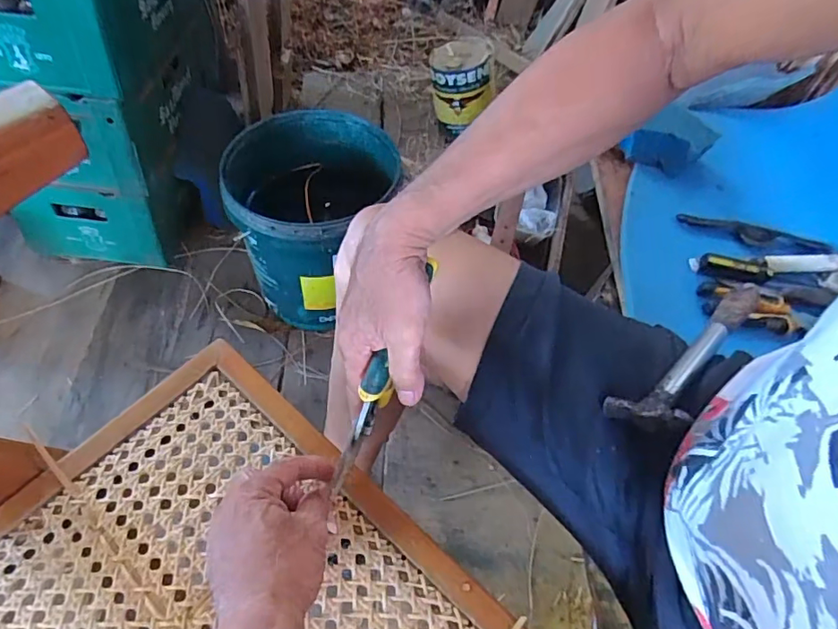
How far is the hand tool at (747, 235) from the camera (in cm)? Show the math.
Edges: (675, 217), (833, 252)
Real size parallel to the image plane ≈ 22.5 cm
Apparent size = √((833 - 675)² + (252 - 217)²) = 162 px
Focal length ≈ 530 px
Depth = focal length × real size / apparent size = 530 × 22.5 / 162 = 73.6 cm
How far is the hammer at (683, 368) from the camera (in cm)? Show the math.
Edges: (609, 417), (758, 287)
Real size parallel to the image plane ≈ 16.9 cm
Apparent size = √((758 - 609)² + (417 - 287)²) = 198 px
Depth = focal length × real size / apparent size = 530 × 16.9 / 198 = 45.2 cm
